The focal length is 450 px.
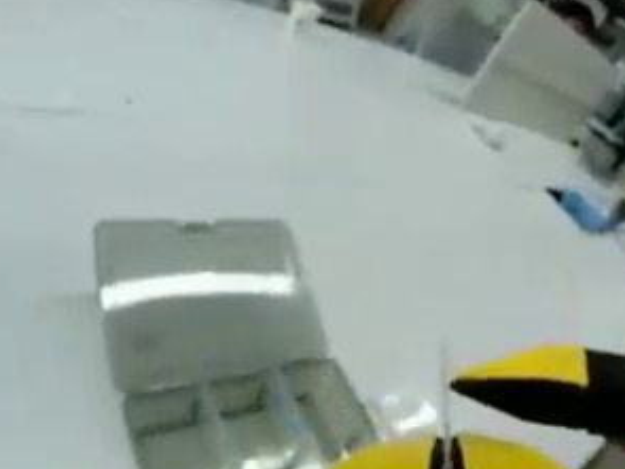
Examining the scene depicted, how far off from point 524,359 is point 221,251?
24.7cm

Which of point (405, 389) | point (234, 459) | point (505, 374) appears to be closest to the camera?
point (505, 374)

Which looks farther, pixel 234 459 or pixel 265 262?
pixel 265 262

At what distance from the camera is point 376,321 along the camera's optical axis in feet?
1.461

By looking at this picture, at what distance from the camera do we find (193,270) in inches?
12.70

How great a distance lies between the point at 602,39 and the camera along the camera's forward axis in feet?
13.163

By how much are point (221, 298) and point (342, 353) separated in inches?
5.28

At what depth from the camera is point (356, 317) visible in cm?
44.0

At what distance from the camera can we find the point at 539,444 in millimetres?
387

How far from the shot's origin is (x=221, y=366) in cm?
29.1

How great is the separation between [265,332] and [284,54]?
73.6 cm

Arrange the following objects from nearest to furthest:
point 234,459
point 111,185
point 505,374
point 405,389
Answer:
point 505,374
point 234,459
point 405,389
point 111,185

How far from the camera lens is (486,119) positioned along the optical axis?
121.8cm

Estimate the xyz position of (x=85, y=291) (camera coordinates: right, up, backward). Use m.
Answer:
(-0.191, -0.044, -0.337)

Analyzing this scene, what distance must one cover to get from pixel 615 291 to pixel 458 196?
389mm

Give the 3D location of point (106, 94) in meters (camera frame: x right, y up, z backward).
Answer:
(-0.286, 0.179, -0.540)

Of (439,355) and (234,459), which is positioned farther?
(439,355)

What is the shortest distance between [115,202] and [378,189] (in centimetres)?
37.0

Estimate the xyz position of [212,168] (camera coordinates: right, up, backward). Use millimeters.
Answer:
(-120, 76, -522)

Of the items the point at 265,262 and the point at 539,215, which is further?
the point at 539,215

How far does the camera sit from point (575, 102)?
1.346 metres

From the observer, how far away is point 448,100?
46.13 inches

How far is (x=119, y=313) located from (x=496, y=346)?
16.02 inches
